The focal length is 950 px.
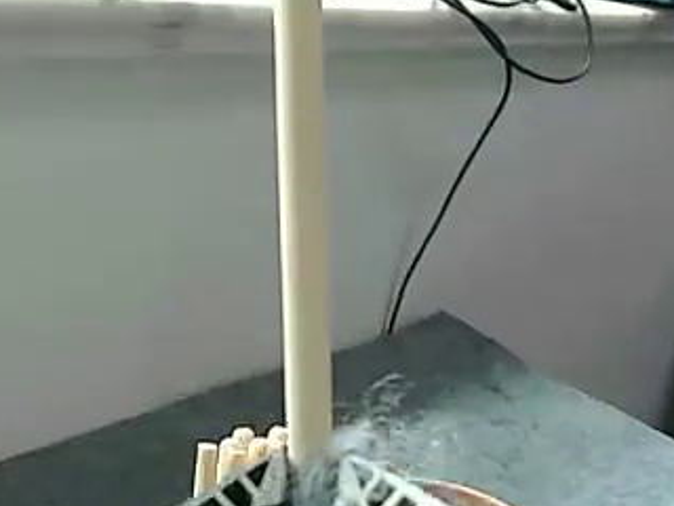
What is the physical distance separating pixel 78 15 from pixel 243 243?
0.650 feet

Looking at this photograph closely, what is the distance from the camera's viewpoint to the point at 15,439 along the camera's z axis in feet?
1.771

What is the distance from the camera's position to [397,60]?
64.2 cm

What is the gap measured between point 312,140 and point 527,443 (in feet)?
1.754

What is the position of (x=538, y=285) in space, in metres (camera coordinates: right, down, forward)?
(0.191, 0.031, 0.898)

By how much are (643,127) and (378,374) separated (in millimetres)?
411

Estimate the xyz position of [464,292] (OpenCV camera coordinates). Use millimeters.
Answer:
(109, 33, 810)

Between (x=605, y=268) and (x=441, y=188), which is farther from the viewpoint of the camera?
(x=605, y=268)

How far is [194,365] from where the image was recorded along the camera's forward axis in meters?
0.618

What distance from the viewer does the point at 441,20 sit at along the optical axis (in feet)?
2.070

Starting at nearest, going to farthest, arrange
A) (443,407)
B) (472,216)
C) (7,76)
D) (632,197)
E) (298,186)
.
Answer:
(298,186) < (7,76) < (443,407) < (472,216) < (632,197)

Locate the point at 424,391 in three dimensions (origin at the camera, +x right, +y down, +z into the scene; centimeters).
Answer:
(6.3, 9.9, 67.8)

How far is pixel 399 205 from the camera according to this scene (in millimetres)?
706

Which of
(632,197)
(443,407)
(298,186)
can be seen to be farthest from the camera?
(632,197)

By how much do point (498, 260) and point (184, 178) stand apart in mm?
361

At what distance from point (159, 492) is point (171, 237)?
148 mm

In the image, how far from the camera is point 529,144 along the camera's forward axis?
2.612ft

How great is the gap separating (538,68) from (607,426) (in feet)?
0.914

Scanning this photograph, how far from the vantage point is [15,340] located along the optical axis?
1.687ft

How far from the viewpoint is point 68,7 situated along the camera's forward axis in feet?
1.451

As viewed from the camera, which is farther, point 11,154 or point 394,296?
point 394,296

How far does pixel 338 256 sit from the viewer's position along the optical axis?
67.8 centimetres

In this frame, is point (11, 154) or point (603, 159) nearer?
point (11, 154)
